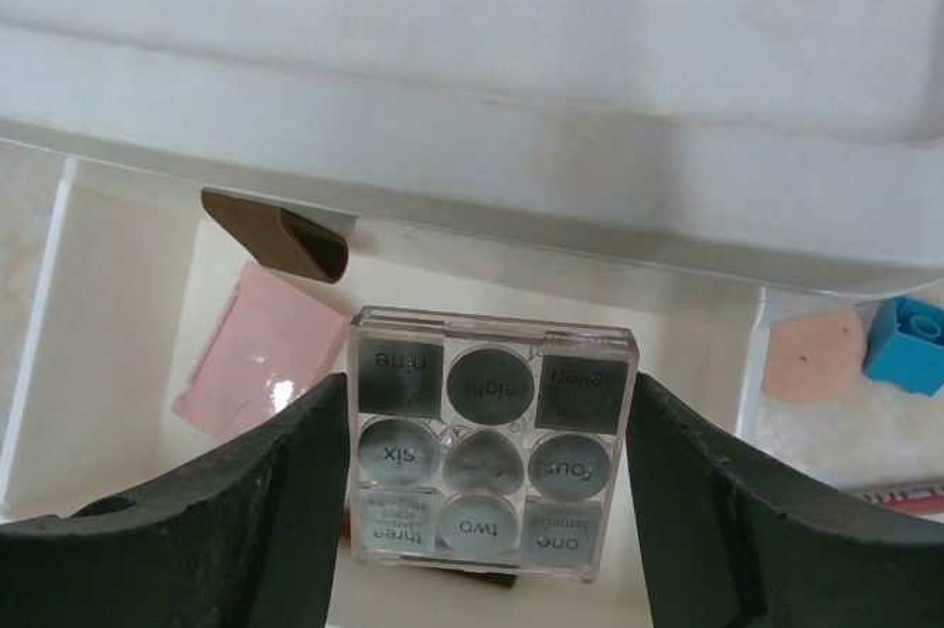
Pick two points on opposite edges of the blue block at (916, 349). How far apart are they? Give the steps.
Real size ≈ 4.3 cm
Edges: (903, 389), (932, 304)
Size in the image = √((932 - 903)² + (389 - 304)²) = 90 px
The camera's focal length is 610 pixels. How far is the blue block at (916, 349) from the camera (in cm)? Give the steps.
Depth = focal length × real size / size in the image = 610 × 4.3 / 90 = 29.1 cm
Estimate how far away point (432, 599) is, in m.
0.227
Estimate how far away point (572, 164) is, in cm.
8.1
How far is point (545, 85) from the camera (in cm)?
9.0
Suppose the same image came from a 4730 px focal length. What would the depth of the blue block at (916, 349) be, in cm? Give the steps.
Depth = focal length × real size / size in the image = 4730 × 4.3 / 90 = 226.0 cm
